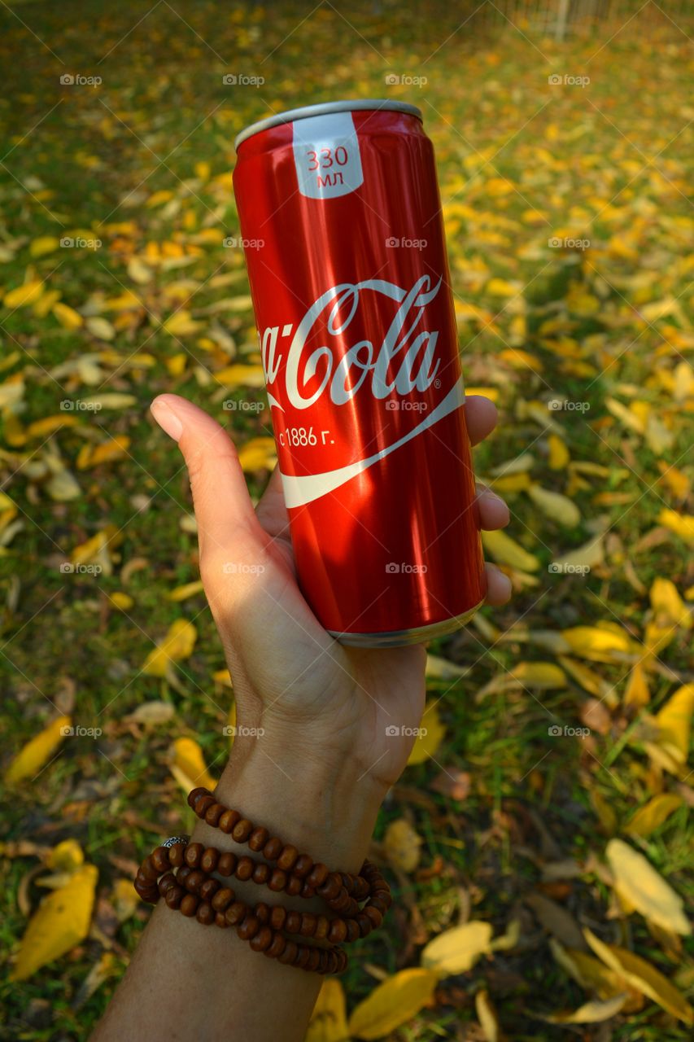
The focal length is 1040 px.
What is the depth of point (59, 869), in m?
0.367
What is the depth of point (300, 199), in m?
0.282
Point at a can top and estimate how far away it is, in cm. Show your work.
Location: (325, 111)
Edges: (236, 137), (419, 108)
Size in the image = √((419 − 236)² + (137 − 108)²) = 185 px
Real size ≈ 5.0 cm
Depth = focal length × real size / size in the image = 1040 × 5.0 / 185 = 28.1 cm
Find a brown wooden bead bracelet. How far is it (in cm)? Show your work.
Location: (286, 875)
Edges: (149, 855), (378, 925)
Size in the image = √((378 − 149)² + (925 − 855)²) = 239 px
Real size ≈ 6.5 cm
Depth = focal length × real size / size in the image = 1040 × 6.5 / 239 = 28.3 cm
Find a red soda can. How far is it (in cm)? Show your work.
Location: (363, 367)
Edges: (325, 104), (404, 642)
Size in the image = √((404 − 325)² + (642 − 104)²) = 544 px
Real size ≈ 15.1 cm
Depth = focal length × real size / size in the image = 1040 × 15.1 / 544 = 28.9 cm
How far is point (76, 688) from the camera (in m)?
0.415
